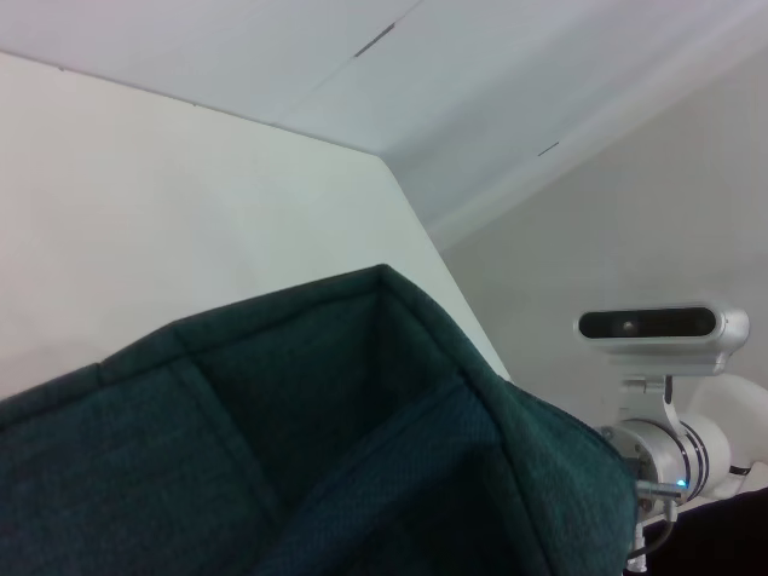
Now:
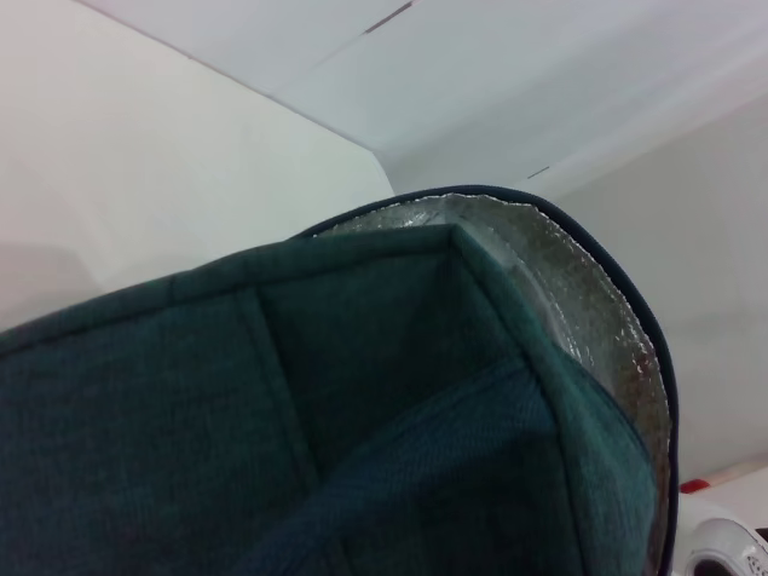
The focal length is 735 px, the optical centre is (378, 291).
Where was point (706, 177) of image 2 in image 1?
[716, 134]
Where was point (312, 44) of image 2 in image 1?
[305, 74]
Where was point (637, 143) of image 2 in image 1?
[642, 109]
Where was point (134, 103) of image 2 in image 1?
[149, 158]
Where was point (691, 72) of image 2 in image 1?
[683, 38]
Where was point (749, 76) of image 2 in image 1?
[745, 33]
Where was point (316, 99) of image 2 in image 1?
[316, 119]
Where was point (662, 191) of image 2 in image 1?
[672, 153]
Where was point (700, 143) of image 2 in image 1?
[706, 101]
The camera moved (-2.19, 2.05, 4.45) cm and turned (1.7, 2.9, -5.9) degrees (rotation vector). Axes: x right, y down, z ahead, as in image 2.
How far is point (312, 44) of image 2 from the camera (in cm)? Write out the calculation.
Same point in image 1: (305, 74)
Lens distortion: small
Without the rotation = (305, 74) rotated by (-1.7, -2.9, 5.9) degrees = (290, 88)
Shift in y = 88 - 44 = 44 px
Pixels from centre = 88 - 291 = -203 px
Depth = (focal length * move down - pixels from centre * move ahead) / shift = (735 * 2.05 - (-203) * 4.45) / 44 = (1506.75 - (-903.35)) / 44 = 2410.1 / 44 = 54.8 cm
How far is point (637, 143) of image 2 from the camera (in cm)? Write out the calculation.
Same point in image 1: (642, 109)
Lens distortion: small
Without the rotation = (642, 109) rotated by (-1.7, -2.9, 5.9) degrees = (615, 160)
Shift in x = 615 - 637 = -22 px
Pixels from centre = 615 - 378 = 237 px
Depth = (focal length * move right - pixels from centre * move ahead) / shift = (735 * (-2.19) - 237 * 4.45) / (-22) = (-1609.65 - 1054.65) / (-22) = -2664.3 / (-22) = 121.1 cm
